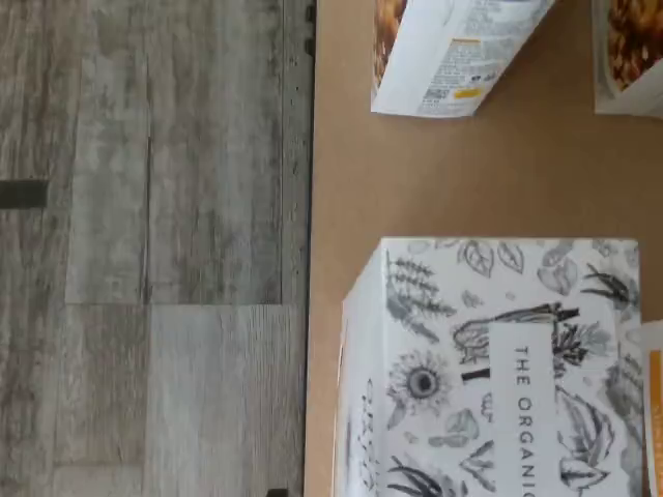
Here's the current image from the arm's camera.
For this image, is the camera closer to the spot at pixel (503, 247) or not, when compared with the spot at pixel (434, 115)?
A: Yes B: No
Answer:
A
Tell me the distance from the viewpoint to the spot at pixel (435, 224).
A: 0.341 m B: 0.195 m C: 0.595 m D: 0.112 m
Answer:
A
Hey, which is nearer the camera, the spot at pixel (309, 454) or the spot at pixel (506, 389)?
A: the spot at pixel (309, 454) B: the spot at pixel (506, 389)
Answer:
B
